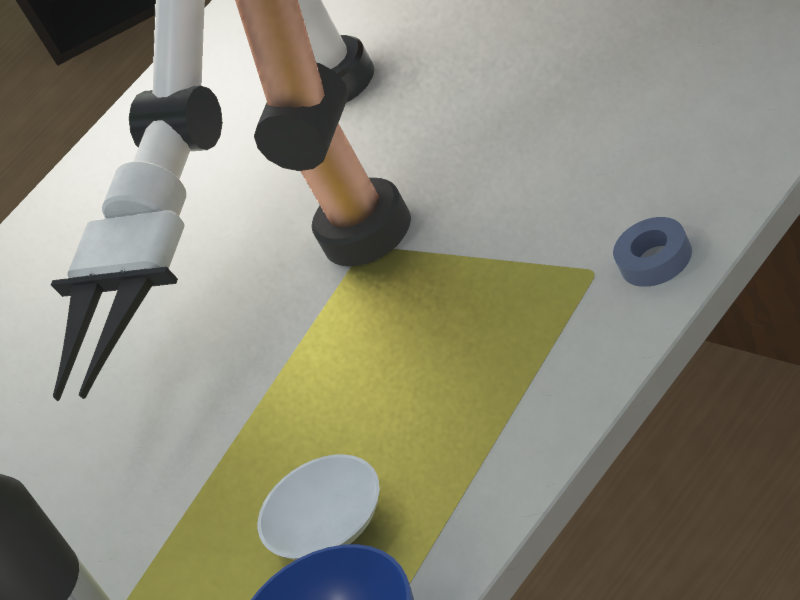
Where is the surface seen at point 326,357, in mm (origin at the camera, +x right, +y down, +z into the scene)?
(-64, 50, 2110)

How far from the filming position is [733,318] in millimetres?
2781

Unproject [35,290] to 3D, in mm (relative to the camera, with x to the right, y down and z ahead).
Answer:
(-352, -9, 2357)

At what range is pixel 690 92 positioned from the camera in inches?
85.37

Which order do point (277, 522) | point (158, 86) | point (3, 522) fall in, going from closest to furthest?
point (3, 522)
point (277, 522)
point (158, 86)

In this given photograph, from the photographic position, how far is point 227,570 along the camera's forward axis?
1970 millimetres

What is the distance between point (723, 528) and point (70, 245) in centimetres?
77.9

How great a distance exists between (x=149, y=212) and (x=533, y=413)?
0.386 m

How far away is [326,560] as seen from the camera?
1.859m

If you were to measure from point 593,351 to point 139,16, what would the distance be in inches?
80.35

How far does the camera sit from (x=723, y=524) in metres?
2.645

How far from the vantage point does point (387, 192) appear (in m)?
2.182

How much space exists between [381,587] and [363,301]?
1.201 ft

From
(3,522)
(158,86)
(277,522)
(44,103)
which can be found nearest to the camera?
(3,522)

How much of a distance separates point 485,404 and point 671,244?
0.202m

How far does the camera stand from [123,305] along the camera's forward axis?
6.700 ft

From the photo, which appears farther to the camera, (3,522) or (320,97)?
(320,97)

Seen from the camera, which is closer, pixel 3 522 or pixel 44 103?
pixel 3 522

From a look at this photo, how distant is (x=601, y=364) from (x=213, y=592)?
0.361m

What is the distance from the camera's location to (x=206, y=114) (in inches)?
84.87

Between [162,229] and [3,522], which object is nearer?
[3,522]

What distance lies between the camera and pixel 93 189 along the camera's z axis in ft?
8.009

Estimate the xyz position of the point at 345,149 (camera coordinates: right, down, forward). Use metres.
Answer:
(-0.048, -0.131, 2.130)
